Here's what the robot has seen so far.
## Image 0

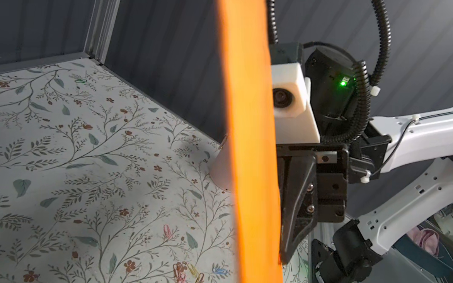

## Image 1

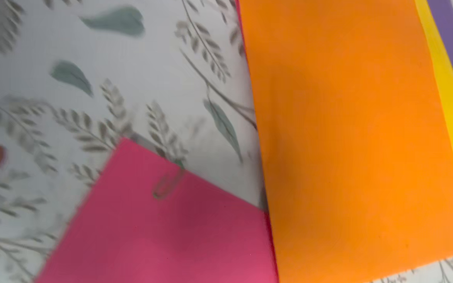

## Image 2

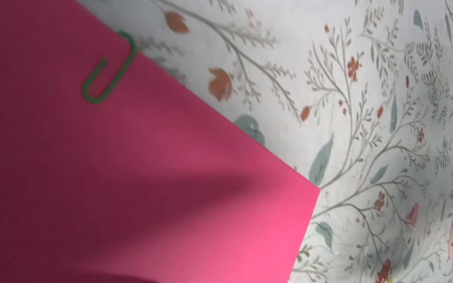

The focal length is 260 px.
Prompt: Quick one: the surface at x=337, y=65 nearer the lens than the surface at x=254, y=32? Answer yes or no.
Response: No.

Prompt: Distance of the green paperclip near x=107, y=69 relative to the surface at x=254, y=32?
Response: 5.9 cm.

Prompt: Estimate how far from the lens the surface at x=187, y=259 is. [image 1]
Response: 13.8 cm.

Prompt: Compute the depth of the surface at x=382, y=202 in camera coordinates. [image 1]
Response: 15.5 cm.

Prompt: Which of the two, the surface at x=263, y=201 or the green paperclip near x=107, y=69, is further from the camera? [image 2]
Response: The surface at x=263, y=201.

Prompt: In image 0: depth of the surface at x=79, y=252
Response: 37.7 cm.

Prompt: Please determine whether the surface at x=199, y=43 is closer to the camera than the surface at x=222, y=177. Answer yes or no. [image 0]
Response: No.

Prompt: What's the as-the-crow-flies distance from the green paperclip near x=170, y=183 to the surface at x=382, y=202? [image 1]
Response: 13.3 cm.

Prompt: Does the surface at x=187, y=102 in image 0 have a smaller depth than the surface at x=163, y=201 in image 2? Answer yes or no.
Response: No.

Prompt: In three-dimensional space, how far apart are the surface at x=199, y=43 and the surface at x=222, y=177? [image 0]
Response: 35.2 cm.

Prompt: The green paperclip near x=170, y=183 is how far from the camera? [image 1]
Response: 14.7 cm.

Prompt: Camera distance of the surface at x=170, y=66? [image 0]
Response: 78.3 cm.

